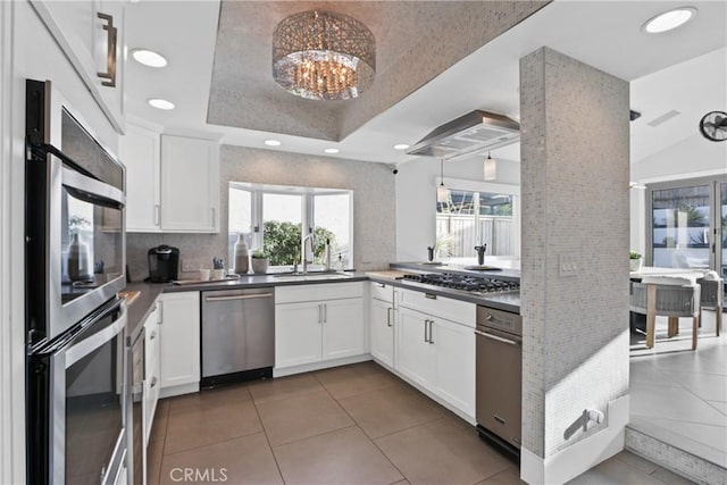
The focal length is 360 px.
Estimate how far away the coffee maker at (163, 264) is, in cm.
312.3
